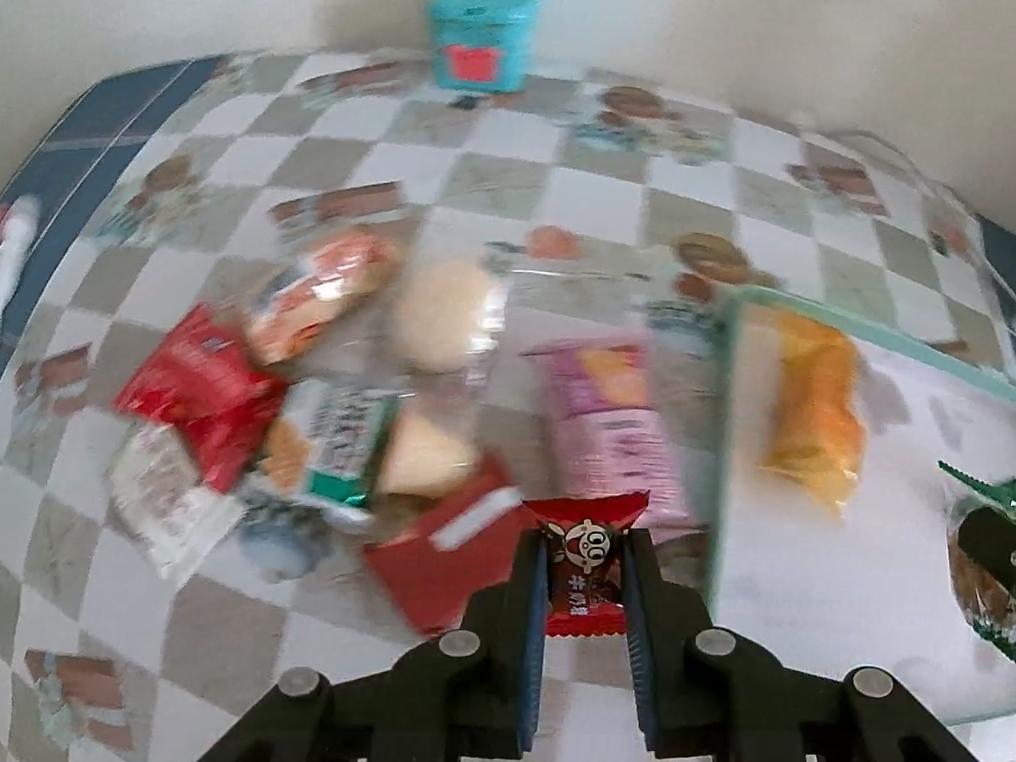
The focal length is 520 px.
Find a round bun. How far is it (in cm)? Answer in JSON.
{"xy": [446, 301], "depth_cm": 23.1}
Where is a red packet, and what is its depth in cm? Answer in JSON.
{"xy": [460, 549], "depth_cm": 20.3}
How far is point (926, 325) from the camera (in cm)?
33.2
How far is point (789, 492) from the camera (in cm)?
25.9
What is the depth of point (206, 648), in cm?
18.4
